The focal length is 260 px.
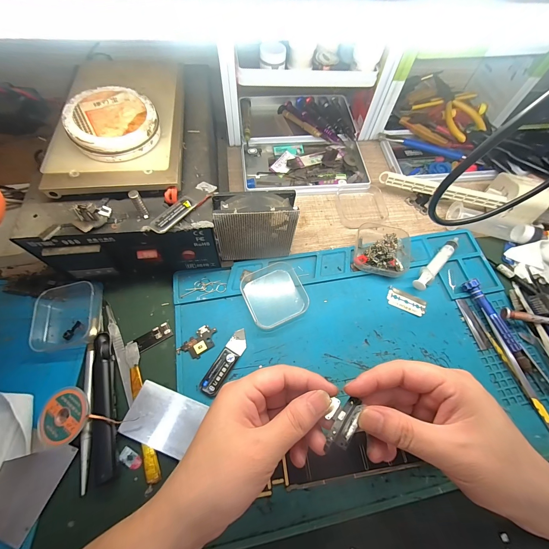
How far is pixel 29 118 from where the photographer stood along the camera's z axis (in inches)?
13.56

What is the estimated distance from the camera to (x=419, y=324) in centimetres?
28.8

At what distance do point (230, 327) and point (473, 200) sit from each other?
13.62 inches

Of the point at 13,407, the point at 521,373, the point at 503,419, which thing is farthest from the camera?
the point at 521,373

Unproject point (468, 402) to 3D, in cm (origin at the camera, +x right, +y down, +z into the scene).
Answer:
(13.0, 8.6, 17.5)

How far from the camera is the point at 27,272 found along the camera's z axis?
0.954 ft

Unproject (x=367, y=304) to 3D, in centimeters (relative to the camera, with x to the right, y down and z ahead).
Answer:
(10.5, 3.3, 29.7)

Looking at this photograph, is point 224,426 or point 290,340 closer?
point 224,426

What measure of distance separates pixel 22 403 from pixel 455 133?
2.025ft

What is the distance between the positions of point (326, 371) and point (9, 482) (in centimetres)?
27.7

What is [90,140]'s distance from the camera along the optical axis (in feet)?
0.70

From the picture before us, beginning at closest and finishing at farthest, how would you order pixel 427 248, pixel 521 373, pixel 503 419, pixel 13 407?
pixel 503 419 → pixel 13 407 → pixel 521 373 → pixel 427 248

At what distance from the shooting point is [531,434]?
248 mm

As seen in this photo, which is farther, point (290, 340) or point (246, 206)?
point (290, 340)

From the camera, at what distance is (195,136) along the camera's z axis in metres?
0.28

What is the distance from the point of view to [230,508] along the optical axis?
155 millimetres

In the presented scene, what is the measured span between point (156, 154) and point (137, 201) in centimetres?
5.4

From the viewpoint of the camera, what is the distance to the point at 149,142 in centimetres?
23.4

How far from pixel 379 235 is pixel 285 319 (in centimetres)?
16.0

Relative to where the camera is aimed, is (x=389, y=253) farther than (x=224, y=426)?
Yes

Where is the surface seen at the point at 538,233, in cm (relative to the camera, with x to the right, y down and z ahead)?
(32.3, -5.0, 32.1)

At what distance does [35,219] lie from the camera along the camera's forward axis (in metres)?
0.22

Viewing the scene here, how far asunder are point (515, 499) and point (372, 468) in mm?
100
